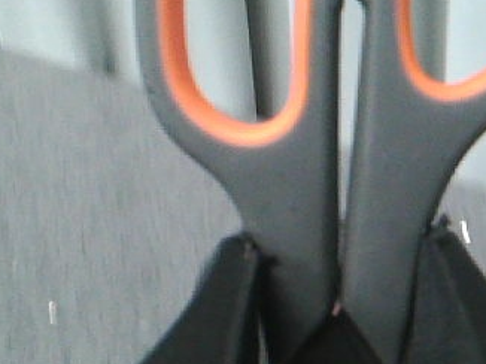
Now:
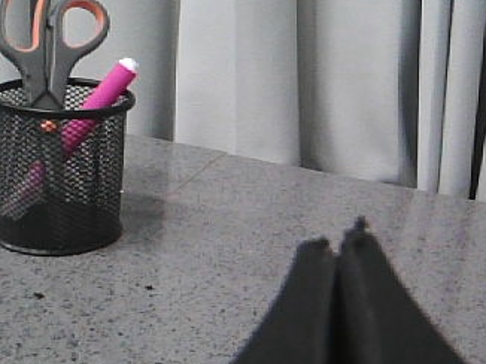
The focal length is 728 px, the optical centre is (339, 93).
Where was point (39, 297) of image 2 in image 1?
out of view
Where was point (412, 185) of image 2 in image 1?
out of view
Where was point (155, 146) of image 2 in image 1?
hidden
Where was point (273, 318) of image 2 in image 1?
on the gripper
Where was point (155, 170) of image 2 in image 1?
hidden
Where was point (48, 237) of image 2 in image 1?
out of view
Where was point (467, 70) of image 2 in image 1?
out of view
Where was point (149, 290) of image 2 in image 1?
out of view
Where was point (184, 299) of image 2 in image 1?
out of view
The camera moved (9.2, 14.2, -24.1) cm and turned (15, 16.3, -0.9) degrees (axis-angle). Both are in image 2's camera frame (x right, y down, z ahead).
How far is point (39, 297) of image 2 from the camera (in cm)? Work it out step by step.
Same point in image 1: out of view, so can't triangulate
Depth ≈ 41.8 cm
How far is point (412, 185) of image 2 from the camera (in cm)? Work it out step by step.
Same point in image 1: out of view, so can't triangulate
Depth ≈ 72.3 cm
